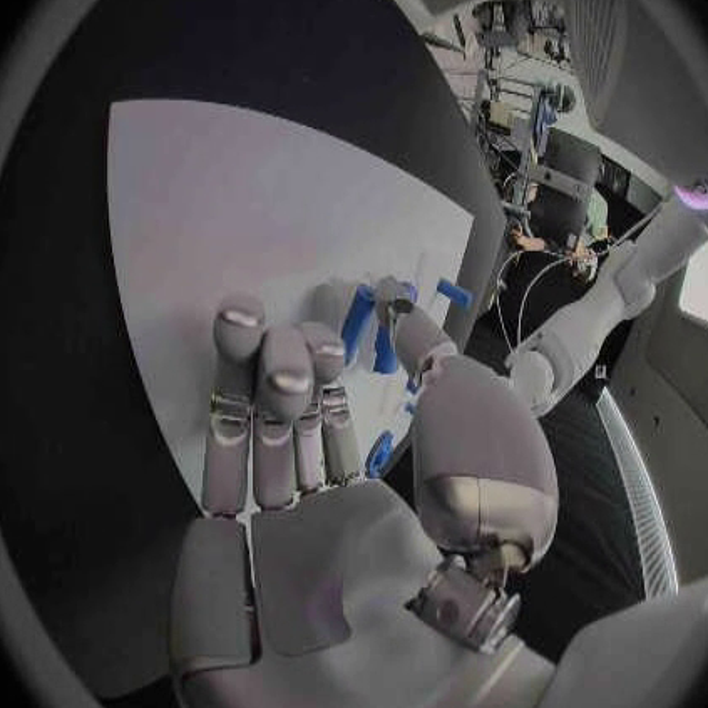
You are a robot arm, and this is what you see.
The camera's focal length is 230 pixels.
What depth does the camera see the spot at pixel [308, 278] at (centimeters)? 13.3 centimetres.
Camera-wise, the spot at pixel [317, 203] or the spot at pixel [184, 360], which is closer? The spot at pixel [184, 360].
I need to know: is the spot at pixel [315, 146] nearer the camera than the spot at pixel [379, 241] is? Yep.
